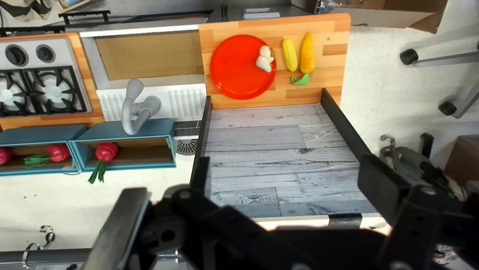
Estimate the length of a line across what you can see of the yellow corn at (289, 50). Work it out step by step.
True size: about 8.4 cm
Edges: (287, 38), (293, 71)
Apparent size = sqrt((293 - 287)^2 + (71 - 38)^2) = 34 px
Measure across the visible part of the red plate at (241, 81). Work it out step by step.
True size: about 17.2 cm
Edges: (227, 38), (256, 96)
Apparent size = sqrt((256 - 227)^2 + (96 - 38)^2) = 65 px
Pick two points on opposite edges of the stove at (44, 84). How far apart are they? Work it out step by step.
True size: about 22.8 cm
Edges: (42, 38), (46, 114)
Apparent size = sqrt((46 - 42)^2 + (114 - 38)^2) = 76 px
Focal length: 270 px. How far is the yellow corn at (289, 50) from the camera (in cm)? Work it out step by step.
Depth = focal length * true size / apparent size = 270 * 8.4 / 34 = 66.7 cm
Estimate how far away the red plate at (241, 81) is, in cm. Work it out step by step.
Depth = focal length * true size / apparent size = 270 * 17.2 / 65 = 71.4 cm
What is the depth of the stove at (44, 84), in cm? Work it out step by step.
Depth = focal length * true size / apparent size = 270 * 22.8 / 76 = 81.0 cm
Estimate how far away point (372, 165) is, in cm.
14.5
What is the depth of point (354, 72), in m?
1.289
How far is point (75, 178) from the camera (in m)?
1.551
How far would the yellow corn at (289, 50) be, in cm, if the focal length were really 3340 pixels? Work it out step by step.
Depth = focal length * true size / apparent size = 3340 * 8.4 / 34 = 825.2 cm
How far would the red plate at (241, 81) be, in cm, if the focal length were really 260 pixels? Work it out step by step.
Depth = focal length * true size / apparent size = 260 * 17.2 / 65 = 68.8 cm
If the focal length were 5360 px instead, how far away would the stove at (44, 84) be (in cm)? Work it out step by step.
Depth = focal length * true size / apparent size = 5360 * 22.8 / 76 = 1608.0 cm
